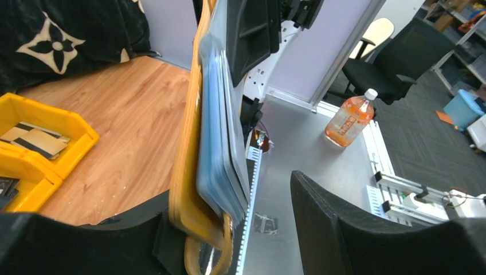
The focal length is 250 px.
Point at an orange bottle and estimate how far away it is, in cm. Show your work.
Position in the image: (353, 117)
Endpoints: (333, 141), (374, 90)
Apparent size = sqrt((374 - 333)**2 + (141 - 90)**2) = 65 px
Physical size ~ 20.1 cm
Distance from the camera = focal length * physical size / apparent size = 250 * 20.1 / 65 = 77.3 cm
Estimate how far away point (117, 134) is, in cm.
59.6
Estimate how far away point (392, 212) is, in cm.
68.2
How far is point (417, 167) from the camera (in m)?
2.376
